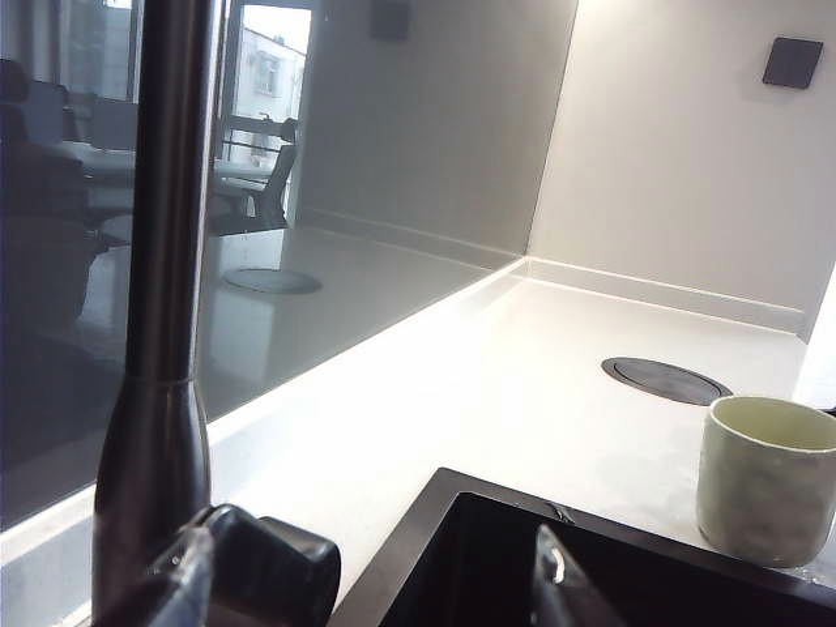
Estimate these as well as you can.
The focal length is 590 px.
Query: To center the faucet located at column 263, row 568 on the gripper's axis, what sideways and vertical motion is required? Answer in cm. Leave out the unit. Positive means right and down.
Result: -4.1, 7.3
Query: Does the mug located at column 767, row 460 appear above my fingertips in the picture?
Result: Yes.
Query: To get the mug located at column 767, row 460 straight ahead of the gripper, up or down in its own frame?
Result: down
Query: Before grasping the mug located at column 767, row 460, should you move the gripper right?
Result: Yes.
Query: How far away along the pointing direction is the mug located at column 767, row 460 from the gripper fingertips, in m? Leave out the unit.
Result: 0.237
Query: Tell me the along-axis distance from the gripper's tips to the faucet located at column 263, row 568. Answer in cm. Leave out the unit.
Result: 5.3
